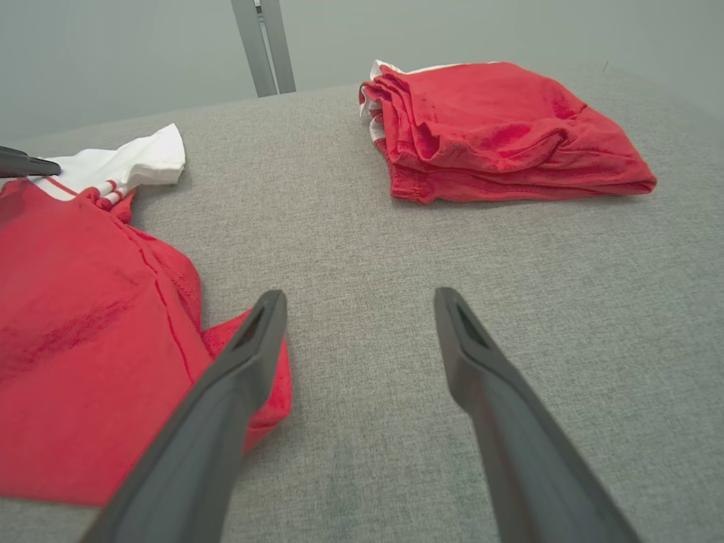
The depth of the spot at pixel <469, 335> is 9.1 cm.
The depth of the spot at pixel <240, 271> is 21.6 cm.
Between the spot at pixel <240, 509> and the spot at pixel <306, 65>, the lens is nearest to the spot at pixel <240, 509>.
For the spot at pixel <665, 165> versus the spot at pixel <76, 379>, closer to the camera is the spot at pixel <76, 379>.
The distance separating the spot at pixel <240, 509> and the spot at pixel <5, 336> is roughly 13.7 cm.
